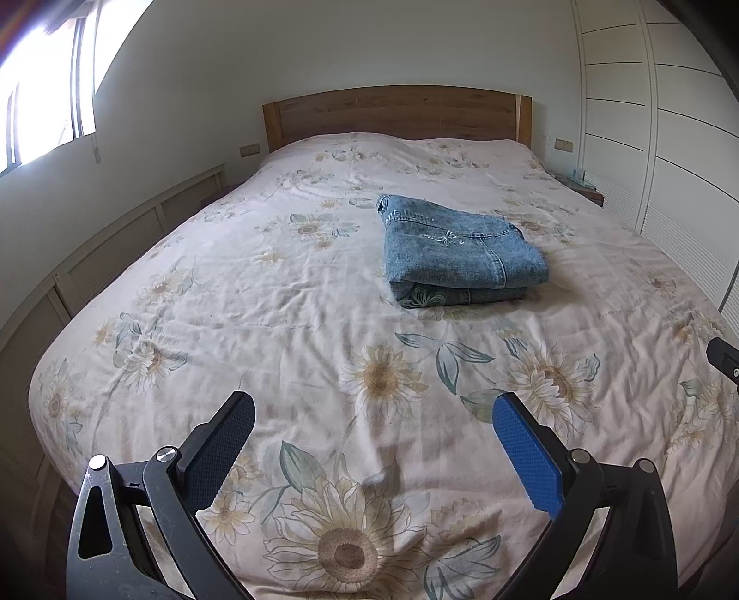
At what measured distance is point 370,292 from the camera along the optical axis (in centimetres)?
43.5

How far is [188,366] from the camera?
0.325 m

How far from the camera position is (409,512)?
0.183 m

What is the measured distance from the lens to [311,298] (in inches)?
17.09

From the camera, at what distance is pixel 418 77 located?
137.5 centimetres

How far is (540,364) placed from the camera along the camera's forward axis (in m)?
0.298

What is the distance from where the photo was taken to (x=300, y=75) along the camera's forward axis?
1383 millimetres

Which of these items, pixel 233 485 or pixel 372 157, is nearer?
pixel 233 485

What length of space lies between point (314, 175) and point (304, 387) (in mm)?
1114

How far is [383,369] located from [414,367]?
1.37 inches

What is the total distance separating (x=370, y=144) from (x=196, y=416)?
56.03 inches

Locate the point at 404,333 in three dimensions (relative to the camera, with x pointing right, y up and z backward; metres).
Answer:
(0.041, -0.030, -0.359)

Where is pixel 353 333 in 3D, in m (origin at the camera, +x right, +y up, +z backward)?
(-0.025, -0.031, -0.365)

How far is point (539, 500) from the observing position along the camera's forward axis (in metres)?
0.061

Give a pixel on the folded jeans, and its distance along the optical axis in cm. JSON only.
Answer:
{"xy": [457, 254], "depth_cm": 40.2}

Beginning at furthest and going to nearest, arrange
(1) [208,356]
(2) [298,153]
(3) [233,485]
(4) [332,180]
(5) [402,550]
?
(2) [298,153] > (4) [332,180] > (1) [208,356] > (3) [233,485] > (5) [402,550]

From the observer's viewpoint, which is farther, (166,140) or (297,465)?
(166,140)

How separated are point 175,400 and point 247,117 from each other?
2.112 m
